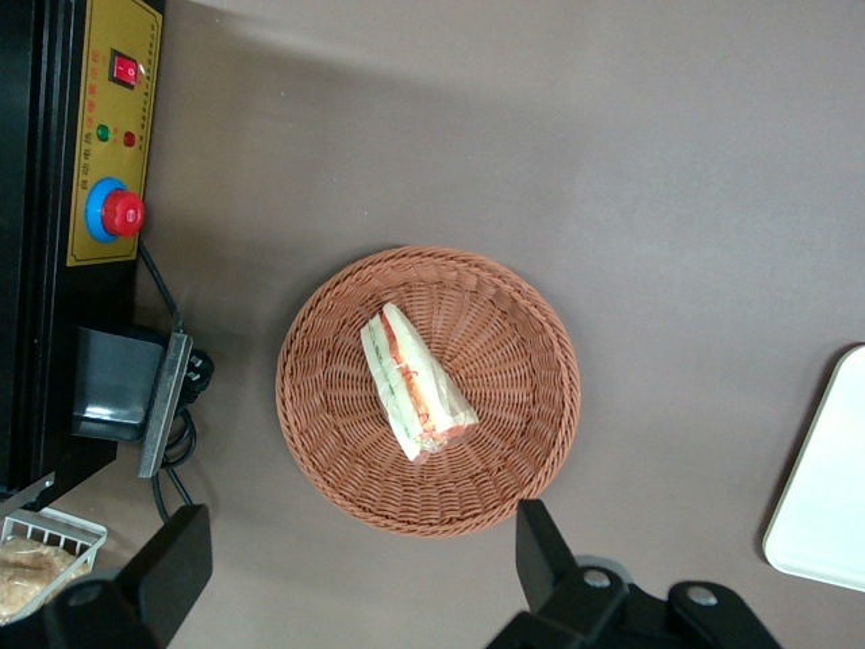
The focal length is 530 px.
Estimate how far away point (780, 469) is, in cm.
55.7
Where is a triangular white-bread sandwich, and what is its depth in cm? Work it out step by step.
Position in the image: (427, 411)
Endpoints: (381, 402), (437, 362)
Span in pixels = sqrt((437 - 381)^2 + (402 - 362)^2) = 69 px
Physical span ≈ 6.2 cm
Depth = focal length * physical span / span in pixels = 530 * 6.2 / 69 = 47.6 cm
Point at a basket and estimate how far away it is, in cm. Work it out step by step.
Position in the image: (484, 323)
Endpoints: (276, 391), (579, 391)
Span in pixels = 579 - 276 = 303 px
Physical span ≈ 29.0 cm
Depth = focal length * physical span / span in pixels = 530 * 29.0 / 303 = 50.7 cm
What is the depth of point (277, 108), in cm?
50.6
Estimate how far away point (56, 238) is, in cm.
41.8
